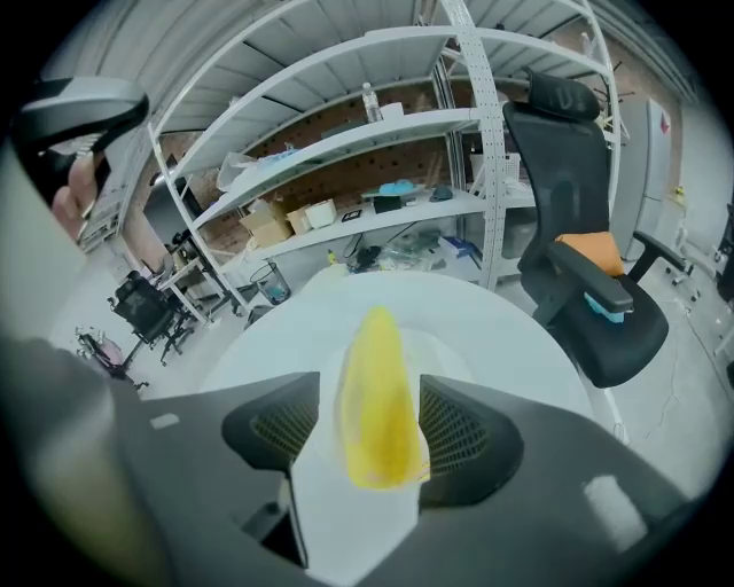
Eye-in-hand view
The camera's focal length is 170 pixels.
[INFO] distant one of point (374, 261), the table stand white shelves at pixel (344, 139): point (374, 261)
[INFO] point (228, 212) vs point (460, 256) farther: point (228, 212)
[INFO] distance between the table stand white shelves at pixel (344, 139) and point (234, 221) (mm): 1635
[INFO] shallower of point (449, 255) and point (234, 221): point (449, 255)
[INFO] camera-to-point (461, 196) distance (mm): 784
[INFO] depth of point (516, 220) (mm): 749
